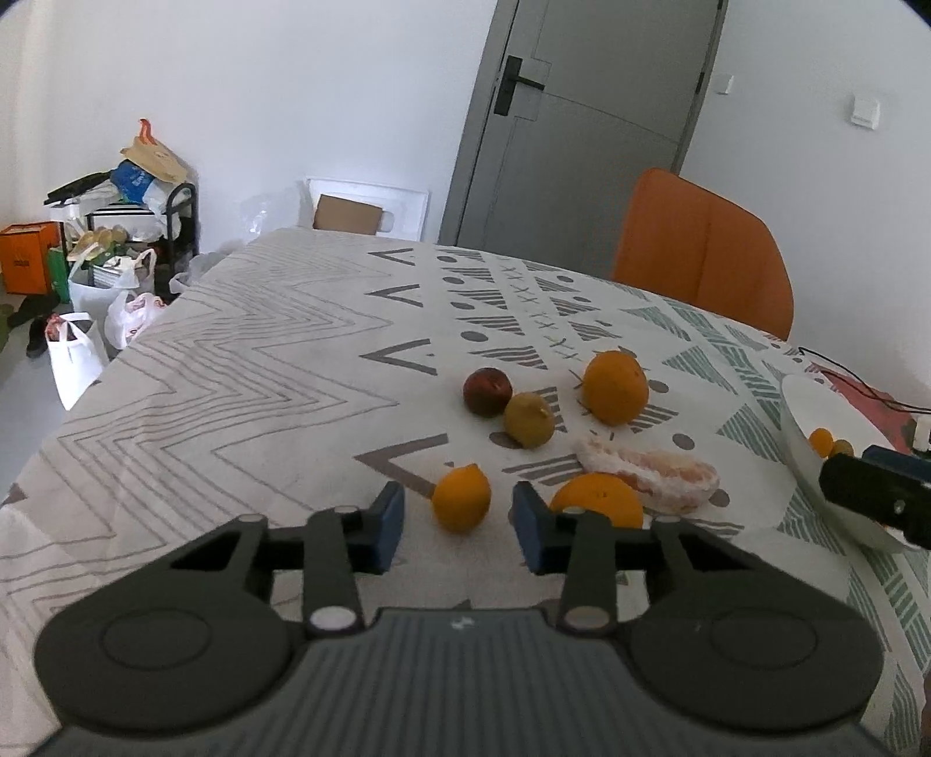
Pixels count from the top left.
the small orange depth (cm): 15.5
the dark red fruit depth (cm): 22.1
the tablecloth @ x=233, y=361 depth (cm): 21.6
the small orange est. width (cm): 2.6
